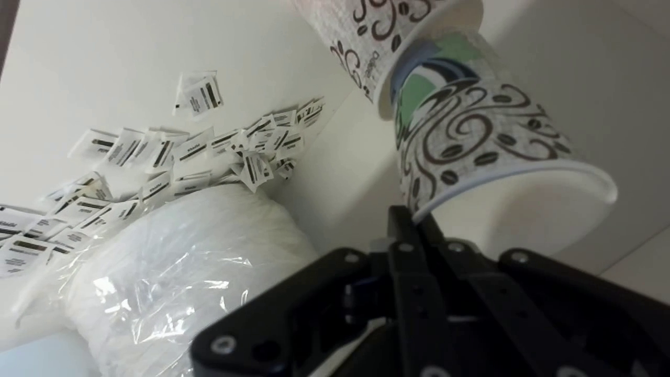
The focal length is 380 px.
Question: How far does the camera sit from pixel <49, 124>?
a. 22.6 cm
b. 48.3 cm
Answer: a. 22.6 cm

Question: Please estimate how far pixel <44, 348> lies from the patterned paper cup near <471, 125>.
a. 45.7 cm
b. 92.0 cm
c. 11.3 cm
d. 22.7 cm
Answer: a. 45.7 cm

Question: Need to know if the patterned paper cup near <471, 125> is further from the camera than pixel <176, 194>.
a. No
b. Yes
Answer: a. No

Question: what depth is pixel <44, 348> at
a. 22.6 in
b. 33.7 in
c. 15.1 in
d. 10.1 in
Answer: c. 15.1 in

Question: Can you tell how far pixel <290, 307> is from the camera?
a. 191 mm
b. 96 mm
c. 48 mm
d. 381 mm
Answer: b. 96 mm

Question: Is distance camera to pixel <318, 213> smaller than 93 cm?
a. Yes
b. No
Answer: a. Yes

